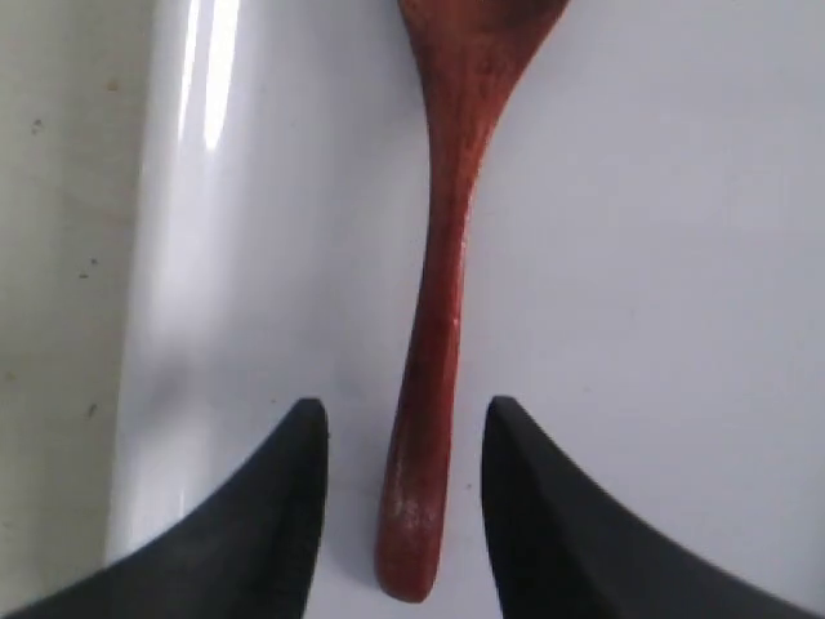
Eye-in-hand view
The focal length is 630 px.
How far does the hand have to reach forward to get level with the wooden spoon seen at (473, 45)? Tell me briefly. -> Around 1.2 inches forward.
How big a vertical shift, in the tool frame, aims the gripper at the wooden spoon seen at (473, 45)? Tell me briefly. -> Target offset 2.8 inches up.
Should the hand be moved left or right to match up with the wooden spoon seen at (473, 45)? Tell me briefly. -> Right, judging by the image.
